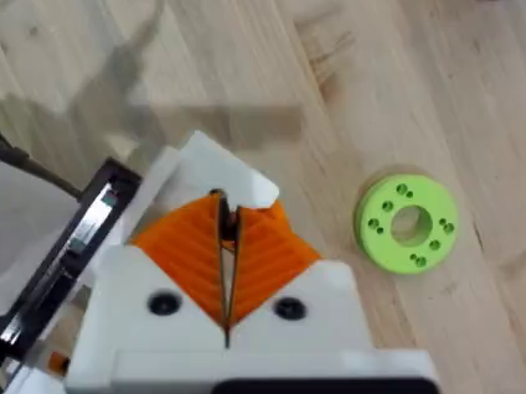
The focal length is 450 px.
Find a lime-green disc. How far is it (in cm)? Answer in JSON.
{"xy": [410, 253], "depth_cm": 39.9}
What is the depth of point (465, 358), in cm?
44.1
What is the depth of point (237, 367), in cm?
9.9
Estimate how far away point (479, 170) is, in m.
0.418
